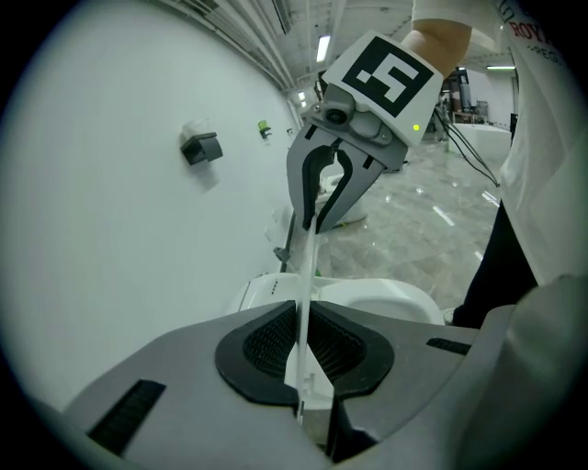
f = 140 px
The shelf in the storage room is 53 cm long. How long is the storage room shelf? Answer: The storage room shelf is 53 cm long.
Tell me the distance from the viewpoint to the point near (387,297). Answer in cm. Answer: 38.5 centimetres
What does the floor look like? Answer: The floor is shiny and grey with a marbled look.
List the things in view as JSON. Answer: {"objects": ["grippers", "black and white marker", "thin white object held by the grippers", "white fixture", "wall", "dark wall-mounted box", "person", "floor", "ceiling lights", "cables"]}
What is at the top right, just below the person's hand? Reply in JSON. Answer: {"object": "gripper with a black and white square marker"}
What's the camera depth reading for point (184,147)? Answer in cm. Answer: 46.5 centimetres
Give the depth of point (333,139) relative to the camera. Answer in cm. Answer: 12.3 centimetres
